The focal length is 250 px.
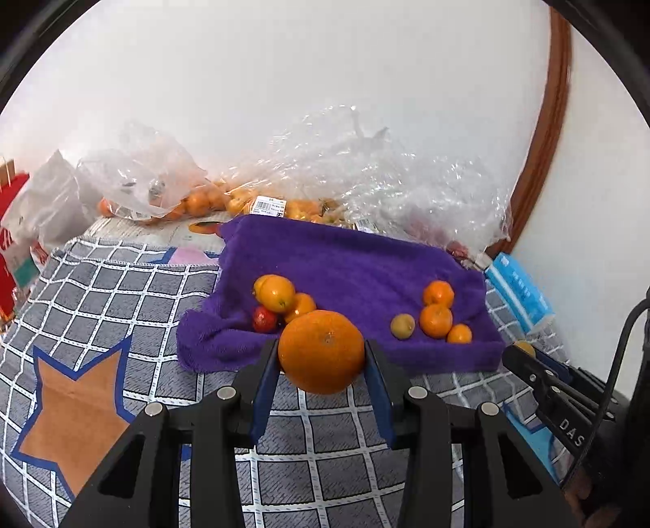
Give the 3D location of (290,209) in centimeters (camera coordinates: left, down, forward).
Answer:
(4.8, -11.4, 37.6)

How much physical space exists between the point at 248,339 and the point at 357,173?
0.333 m

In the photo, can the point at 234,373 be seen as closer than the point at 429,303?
Yes

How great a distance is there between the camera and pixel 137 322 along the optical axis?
19.3 centimetres

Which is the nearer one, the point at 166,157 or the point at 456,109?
the point at 166,157

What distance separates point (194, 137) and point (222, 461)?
1.608 feet

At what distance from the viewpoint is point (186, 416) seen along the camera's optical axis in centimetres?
6.7

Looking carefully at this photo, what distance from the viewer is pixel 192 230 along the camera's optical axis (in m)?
0.329

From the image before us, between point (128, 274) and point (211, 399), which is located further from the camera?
point (128, 274)

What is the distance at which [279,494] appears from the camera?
0.390 ft

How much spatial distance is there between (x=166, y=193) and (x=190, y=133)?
7.03 inches

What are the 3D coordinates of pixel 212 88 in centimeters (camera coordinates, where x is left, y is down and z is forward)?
(19.2, -34.3, 31.2)

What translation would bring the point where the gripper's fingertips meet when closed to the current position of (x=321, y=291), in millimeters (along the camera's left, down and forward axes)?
(-1, -24, 160)

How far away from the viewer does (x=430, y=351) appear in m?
0.216

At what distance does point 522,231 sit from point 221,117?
79.7 cm

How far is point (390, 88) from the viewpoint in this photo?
0.355 m

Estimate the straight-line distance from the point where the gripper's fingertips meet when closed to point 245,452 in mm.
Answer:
98

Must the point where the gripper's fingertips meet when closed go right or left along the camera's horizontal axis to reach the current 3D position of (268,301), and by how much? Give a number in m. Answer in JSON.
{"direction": "left", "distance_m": 0.044}

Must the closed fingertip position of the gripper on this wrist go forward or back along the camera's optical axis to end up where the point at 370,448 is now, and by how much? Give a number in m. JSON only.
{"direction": "forward", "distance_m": 0.032}

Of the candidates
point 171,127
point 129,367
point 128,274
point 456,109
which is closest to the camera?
point 129,367

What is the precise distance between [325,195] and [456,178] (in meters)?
0.214

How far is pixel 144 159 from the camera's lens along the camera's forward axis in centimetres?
21.7

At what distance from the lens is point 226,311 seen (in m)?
0.197

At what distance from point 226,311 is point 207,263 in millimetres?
109

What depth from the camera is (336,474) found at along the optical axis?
0.460 ft

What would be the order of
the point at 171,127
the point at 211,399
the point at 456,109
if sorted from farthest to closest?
the point at 456,109 → the point at 171,127 → the point at 211,399

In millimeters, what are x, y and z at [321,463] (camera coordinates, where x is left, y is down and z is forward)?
(0, 131, 146)
